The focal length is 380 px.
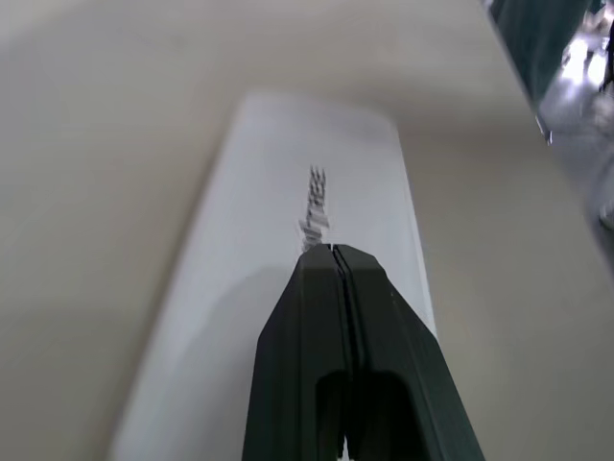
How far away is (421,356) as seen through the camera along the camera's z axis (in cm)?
6.2

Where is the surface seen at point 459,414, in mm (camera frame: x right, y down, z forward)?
(23, 28, 57)

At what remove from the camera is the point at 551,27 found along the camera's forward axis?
3.176 ft

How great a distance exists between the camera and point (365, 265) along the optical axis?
0.077 m

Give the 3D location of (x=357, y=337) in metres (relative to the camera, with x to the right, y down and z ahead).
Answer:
(0.008, 0.017, 0.062)

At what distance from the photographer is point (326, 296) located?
0.223 ft

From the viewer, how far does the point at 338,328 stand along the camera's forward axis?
0.063 m

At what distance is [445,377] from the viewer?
0.200 feet

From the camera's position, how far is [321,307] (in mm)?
66

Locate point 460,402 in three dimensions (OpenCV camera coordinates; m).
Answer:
(0.024, 0.027, 0.059)

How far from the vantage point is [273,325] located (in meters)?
0.067

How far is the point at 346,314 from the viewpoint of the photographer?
67 mm
